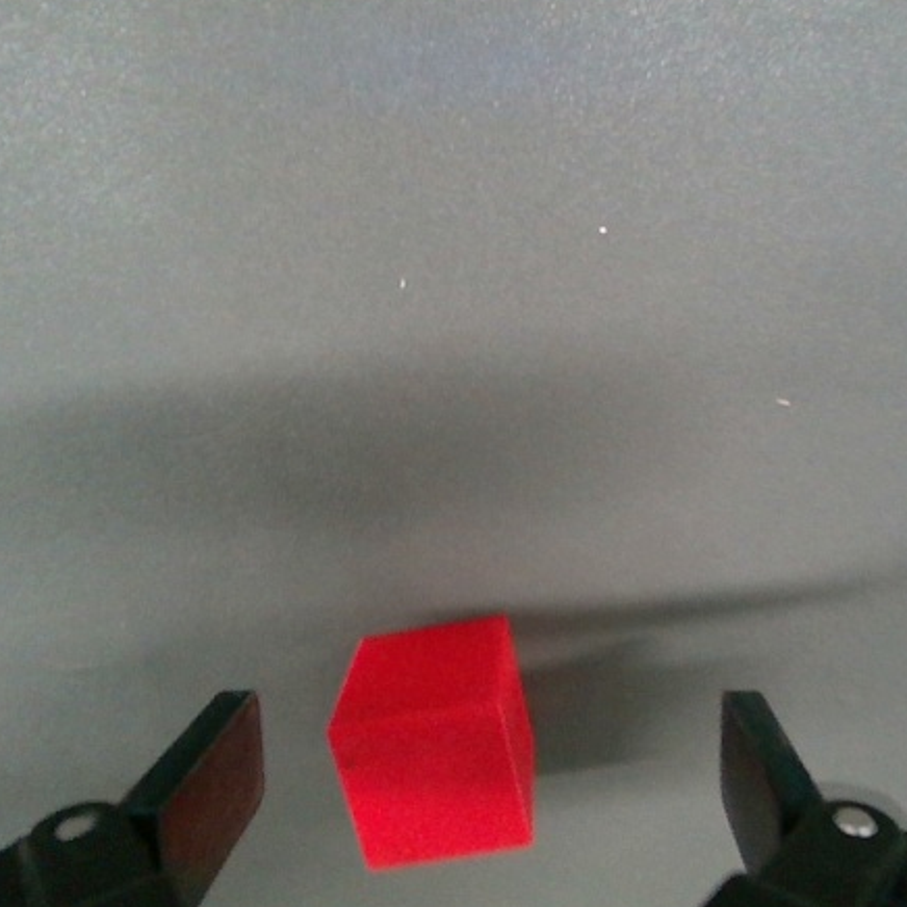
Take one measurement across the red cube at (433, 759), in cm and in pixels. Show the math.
Physical size: about 4.7 cm
Endpoints: (412, 630), (450, 857)
Size in the image = sqrt((450 - 412)^2 + (857 - 630)^2) = 230 px
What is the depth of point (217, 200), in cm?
16.0
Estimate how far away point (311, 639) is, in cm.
18.4
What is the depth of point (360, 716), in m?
0.147
